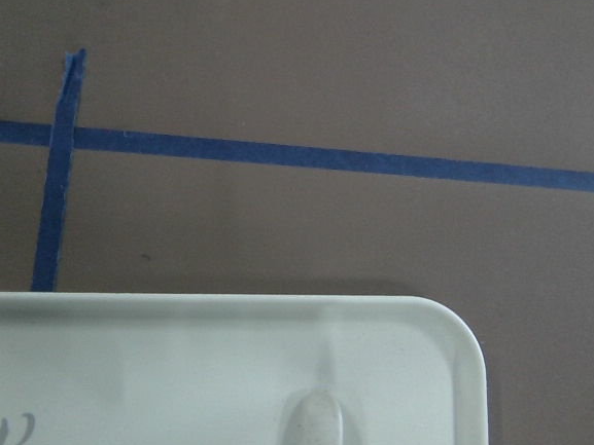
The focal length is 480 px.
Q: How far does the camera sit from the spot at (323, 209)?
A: Maybe 8.6 inches.
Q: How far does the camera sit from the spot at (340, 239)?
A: Maybe 8.5 inches.
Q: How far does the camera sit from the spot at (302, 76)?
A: Maybe 8.9 inches.
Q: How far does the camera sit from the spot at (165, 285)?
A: Maybe 8.0 inches.
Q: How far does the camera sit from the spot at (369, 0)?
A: Maybe 9.3 inches.
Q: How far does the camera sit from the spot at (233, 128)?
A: Maybe 8.6 inches.
